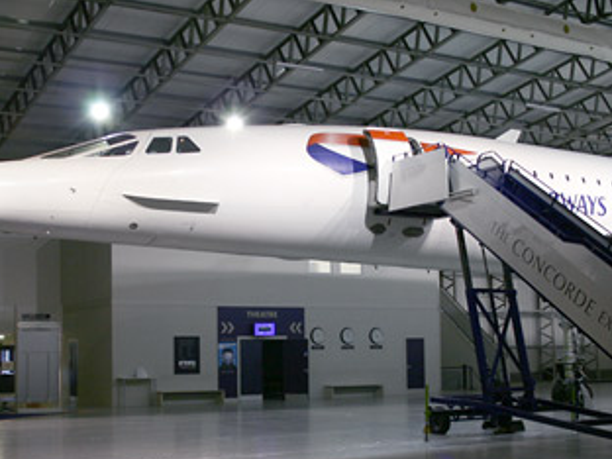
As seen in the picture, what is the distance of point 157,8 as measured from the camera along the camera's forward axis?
1931 centimetres

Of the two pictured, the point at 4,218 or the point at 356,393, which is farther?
the point at 356,393

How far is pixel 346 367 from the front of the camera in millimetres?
24169

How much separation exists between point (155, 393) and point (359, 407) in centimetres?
520

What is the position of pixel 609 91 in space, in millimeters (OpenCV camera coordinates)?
(8487, -3884, 26344)

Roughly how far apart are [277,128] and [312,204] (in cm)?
133

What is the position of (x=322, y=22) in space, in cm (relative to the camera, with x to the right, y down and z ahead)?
(38, -484, 2148)

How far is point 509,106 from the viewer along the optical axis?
95.2 feet

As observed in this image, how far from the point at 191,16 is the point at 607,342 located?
41.5ft

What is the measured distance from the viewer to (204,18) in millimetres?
19536

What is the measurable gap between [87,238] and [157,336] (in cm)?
1214

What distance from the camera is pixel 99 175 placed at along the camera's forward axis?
997 cm

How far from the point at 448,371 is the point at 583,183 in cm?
1802

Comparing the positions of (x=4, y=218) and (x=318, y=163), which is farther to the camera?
(x=318, y=163)

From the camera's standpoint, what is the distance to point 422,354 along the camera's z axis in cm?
2551

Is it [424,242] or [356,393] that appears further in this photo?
[356,393]

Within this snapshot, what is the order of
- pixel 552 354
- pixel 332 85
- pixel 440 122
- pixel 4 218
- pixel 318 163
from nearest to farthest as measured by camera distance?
pixel 4 218 → pixel 318 163 → pixel 332 85 → pixel 440 122 → pixel 552 354

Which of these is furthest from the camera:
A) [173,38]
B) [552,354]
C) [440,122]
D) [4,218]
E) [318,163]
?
[552,354]

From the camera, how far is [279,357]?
24909 millimetres

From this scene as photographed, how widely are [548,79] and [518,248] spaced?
15.8 m

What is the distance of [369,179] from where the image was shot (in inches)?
456

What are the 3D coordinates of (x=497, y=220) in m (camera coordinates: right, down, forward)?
(2.19, -0.10, 10.70)

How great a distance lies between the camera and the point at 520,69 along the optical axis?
25222 mm
